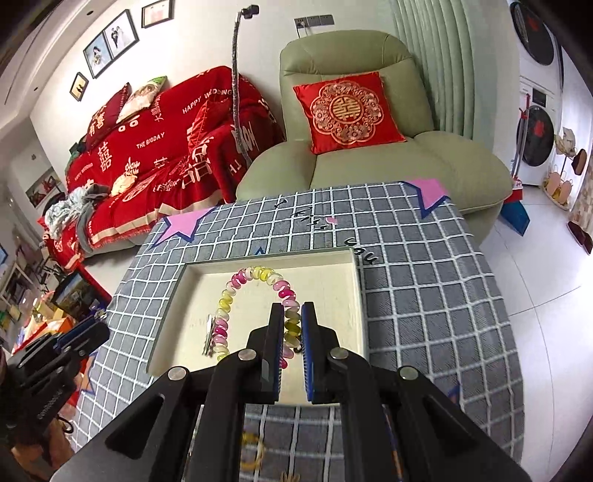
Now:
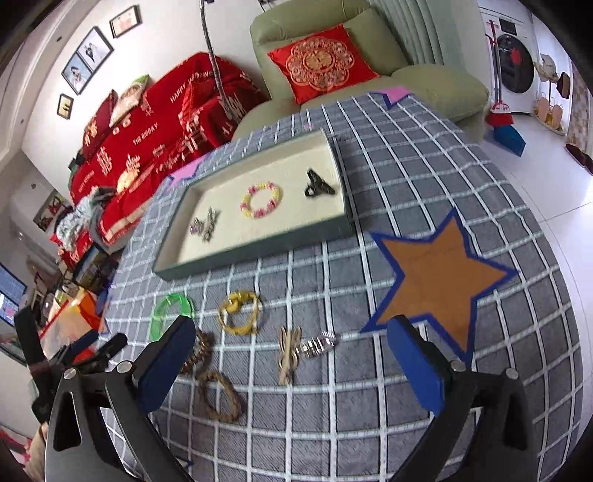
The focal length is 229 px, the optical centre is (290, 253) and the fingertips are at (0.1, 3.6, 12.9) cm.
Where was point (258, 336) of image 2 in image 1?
[261, 471]
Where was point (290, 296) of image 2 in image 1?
[293, 450]
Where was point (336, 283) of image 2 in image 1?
[337, 448]
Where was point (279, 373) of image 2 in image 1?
out of view
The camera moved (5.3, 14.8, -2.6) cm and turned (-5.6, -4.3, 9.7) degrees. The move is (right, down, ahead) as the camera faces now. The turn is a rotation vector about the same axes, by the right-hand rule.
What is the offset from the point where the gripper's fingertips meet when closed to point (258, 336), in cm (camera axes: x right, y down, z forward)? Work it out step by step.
Match in image 1: (261, 471)
Lens distortion: too large to triangulate
Depth by eye ≈ 21.5 cm
Right of the camera ≈ -3.2 cm
Down from the camera ≈ 8.2 cm
Offset = (right, down, depth) − fingertips = (-3.2, 8.2, 21.5) − (0.1, 3.6, 12.9) = (-3.3, 4.6, 8.6) cm
Would the fingertips close on that exact spot? no
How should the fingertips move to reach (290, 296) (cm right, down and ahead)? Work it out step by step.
Match in image 1: (293, 450)
Lens distortion: too large to triangulate
Depth by eye ≈ 22.5 cm
Right of the camera = (x − centre x) × depth ÷ focal length = (290 − 290) × 22.5 ÷ 229 = 0.0 cm
Down from the camera = (y − centre y) × depth ÷ focal length = (296 − 253) × 22.5 ÷ 229 = 4.2 cm
Offset = (right, down, depth) − fingertips = (0.0, 4.2, 22.5) − (0.1, 3.6, 12.9) = (-0.1, 0.6, 9.6) cm
Would the fingertips close on that exact spot? no
